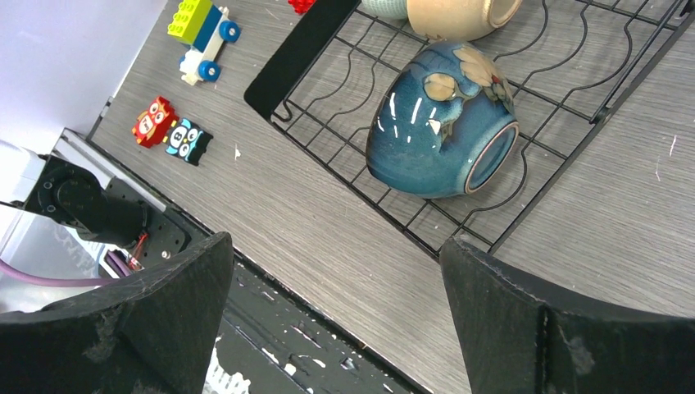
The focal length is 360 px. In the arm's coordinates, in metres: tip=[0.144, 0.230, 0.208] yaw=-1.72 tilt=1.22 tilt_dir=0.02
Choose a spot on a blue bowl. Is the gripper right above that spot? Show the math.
Blue bowl: pixel (445, 126)
Where the gripper would land: (431, 281)
Offset right in the picture ~ 0.040 m
Offset up in the picture ~ 0.084 m
Picture right, in the arm's axes = (cos(yaw), sin(yaw)) = (cos(-1.72), sin(-1.72)) = (-0.149, -0.989)
Picture up, in the arm's axes = (-sin(yaw), cos(yaw)) = (0.989, -0.149)
Move = offset right * picture right + offset up * picture up = 0.040 * (-0.149, -0.989) + 0.084 * (0.989, -0.149) = (0.077, -0.052) m
Target = tip + move = (0.144, 0.230) + (0.077, -0.052) = (0.221, 0.178) m
Distance to move = sqrt(0.077**2 + (-0.052)**2) = 0.093 m
Lined up (within 0.02 m)? 0.093 >= 0.02, so no
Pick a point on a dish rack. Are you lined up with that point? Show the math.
Dish rack: pixel (578, 49)
Where the gripper would land: (431, 281)
Offset right in the picture ~ 0.143 m
Offset up in the picture ~ 0.186 m
Picture right, in the arm's axes = (cos(yaw), sin(yaw)) = (cos(-1.72), sin(-1.72)) = (-0.149, -0.989)
Picture up, in the arm's axes = (-sin(yaw), cos(yaw)) = (0.989, -0.149)
Move = offset right * picture right + offset up * picture up = 0.143 * (-0.149, -0.989) + 0.186 * (0.989, -0.149) = (0.163, -0.169) m
Target = tip + move = (0.144, 0.230) + (0.163, -0.169) = (0.307, 0.061) m
Distance to move = sqrt(0.163**2 + (-0.169)**2) = 0.235 m
Lined up (within 0.02 m)? 0.235 >= 0.02, so no
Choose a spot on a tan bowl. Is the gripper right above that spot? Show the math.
Tan bowl: pixel (445, 20)
Where the gripper would land: (431, 281)
Offset right in the picture ~ 0.044 m
Offset up in the picture ~ 0.204 m
Picture right, in the arm's axes = (cos(yaw), sin(yaw)) = (cos(-1.72), sin(-1.72)) = (-0.149, -0.989)
Picture up, in the arm's axes = (-sin(yaw), cos(yaw)) = (0.989, -0.149)
Move = offset right * picture right + offset up * picture up = 0.044 * (-0.149, -0.989) + 0.204 * (0.989, -0.149) = (0.195, -0.074) m
Target = tip + move = (0.144, 0.230) + (0.195, -0.074) = (0.339, 0.156) m
Distance to move = sqrt(0.195**2 + (-0.074)**2) = 0.209 m
Lined up (within 0.02 m)? 0.209 >= 0.02, so no
